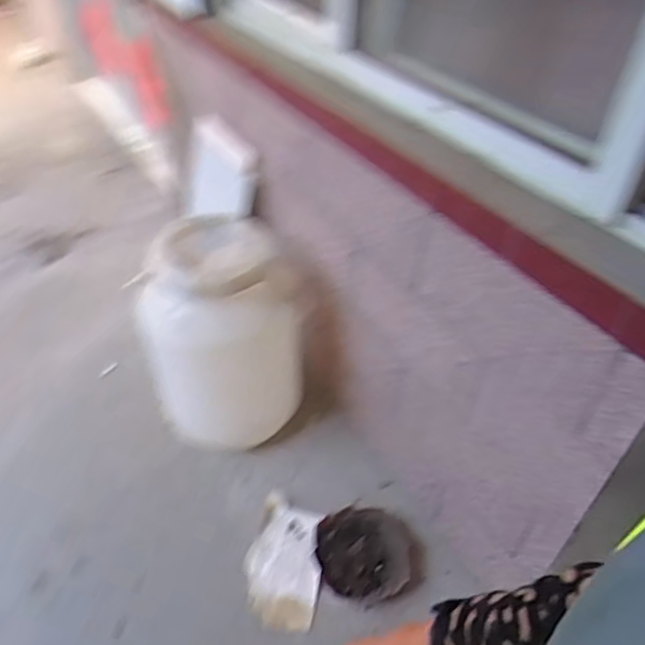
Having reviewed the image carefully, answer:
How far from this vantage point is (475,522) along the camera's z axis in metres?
1.244

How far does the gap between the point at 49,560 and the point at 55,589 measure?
0.104m

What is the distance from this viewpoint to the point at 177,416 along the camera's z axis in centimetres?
154.8

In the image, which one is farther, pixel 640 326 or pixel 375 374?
pixel 375 374

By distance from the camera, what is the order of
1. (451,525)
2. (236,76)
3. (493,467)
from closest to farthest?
(493,467) < (451,525) < (236,76)

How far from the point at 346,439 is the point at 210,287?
0.581m

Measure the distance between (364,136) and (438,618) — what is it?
0.830m

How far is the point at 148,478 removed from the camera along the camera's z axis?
159.8 cm

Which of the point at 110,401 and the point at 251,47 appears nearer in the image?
the point at 251,47

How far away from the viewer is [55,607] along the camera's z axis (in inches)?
51.33

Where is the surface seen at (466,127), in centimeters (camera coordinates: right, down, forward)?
(23.9, -32.6, 94.9)

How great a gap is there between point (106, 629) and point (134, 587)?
0.356 ft

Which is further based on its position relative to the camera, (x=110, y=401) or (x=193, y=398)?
(x=110, y=401)

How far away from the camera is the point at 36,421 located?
1.627m

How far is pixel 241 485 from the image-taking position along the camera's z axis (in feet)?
5.017

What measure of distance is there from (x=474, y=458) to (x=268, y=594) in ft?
1.901

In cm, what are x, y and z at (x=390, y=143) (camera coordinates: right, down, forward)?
(12.4, -32.9, 103.5)

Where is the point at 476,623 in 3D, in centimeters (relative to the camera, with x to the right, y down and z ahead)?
(13.2, 25.8, 49.0)

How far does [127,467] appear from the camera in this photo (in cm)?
161.4

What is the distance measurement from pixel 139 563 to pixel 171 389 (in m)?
0.441

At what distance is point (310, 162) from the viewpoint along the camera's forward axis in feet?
4.137

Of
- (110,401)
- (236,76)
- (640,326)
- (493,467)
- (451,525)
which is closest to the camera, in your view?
(640,326)

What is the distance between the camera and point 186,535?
1.454 metres
